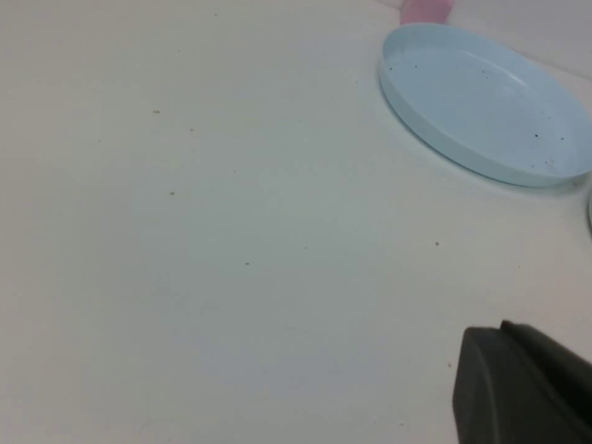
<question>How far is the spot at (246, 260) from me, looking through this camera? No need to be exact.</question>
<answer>Its depth is about 27 centimeters.</answer>
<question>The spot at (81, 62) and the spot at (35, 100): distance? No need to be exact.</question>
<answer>They're about 5 centimeters apart.</answer>
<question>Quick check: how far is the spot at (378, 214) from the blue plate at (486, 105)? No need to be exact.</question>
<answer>About 19 centimeters apart.</answer>
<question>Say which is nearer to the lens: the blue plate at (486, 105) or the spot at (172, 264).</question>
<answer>The closer one is the spot at (172, 264).</answer>
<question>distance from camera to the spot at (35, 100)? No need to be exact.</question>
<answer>Somewhere near 30 centimeters.</answer>
